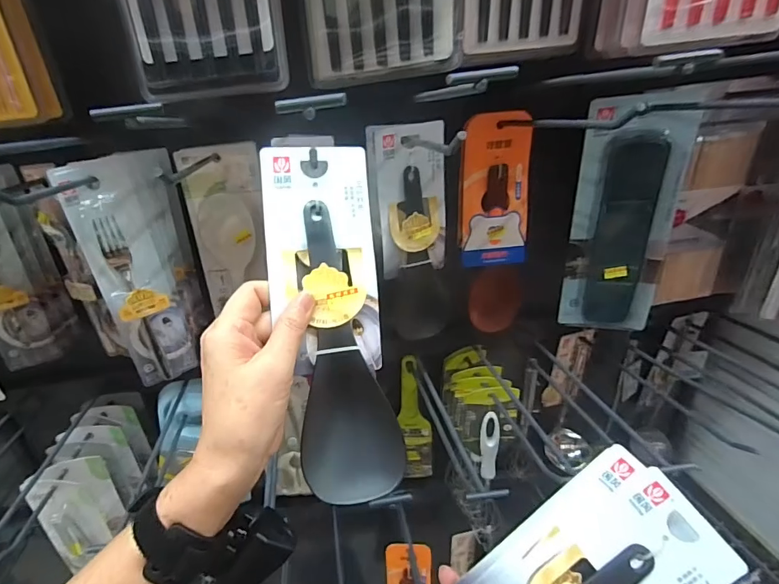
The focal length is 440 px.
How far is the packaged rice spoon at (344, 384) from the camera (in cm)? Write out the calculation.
Edge pixels: (306, 146), (355, 506)
Actual size parallel to the image plane ≈ 24.7 cm
Size in pixels = √((355 - 306)² + (506 - 146)²) = 363 px
Distance from the camera = focal length · actual size / size in pixels = 440 · 24.7 / 363 = 29.9 cm
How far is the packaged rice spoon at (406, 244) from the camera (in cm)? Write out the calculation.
Edge pixels: (405, 124), (416, 341)
Actual size parallel to the image plane ≈ 24.3 cm
Size in pixels = √((416 - 405)² + (341 - 124)²) = 217 px
Distance from the camera = focal length · actual size / size in pixels = 440 · 24.3 / 217 = 49.3 cm
